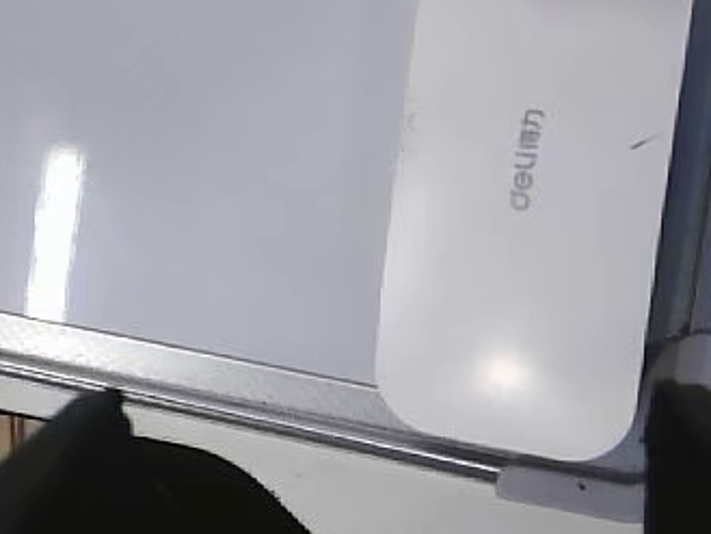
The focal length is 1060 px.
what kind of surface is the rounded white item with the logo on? It's on a smooth, glossy whiteboard-like panel with a silver frame.
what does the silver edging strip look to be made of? metal, probably aluminium
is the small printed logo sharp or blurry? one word blurry
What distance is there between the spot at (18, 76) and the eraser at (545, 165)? Around 0.163 m.
